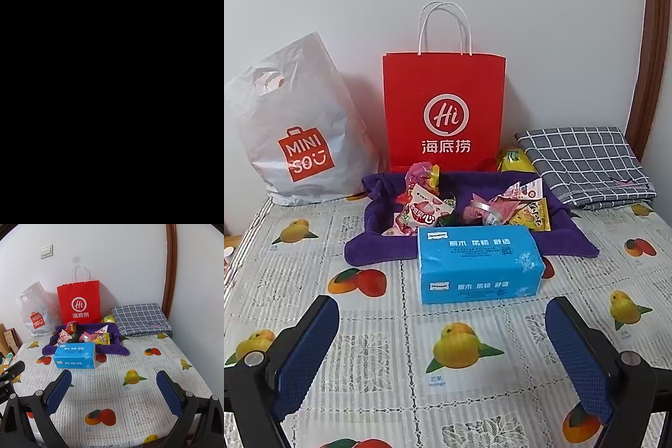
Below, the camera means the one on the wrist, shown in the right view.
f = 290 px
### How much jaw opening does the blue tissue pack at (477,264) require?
9.9 centimeters.

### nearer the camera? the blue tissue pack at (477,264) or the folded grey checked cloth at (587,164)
The blue tissue pack.

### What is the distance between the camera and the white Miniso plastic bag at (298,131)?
44.2 centimeters.

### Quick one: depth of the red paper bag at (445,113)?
50.6 centimeters.

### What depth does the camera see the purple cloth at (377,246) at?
39.9 centimeters.

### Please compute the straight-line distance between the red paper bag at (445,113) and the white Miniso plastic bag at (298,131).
27.0 centimeters.

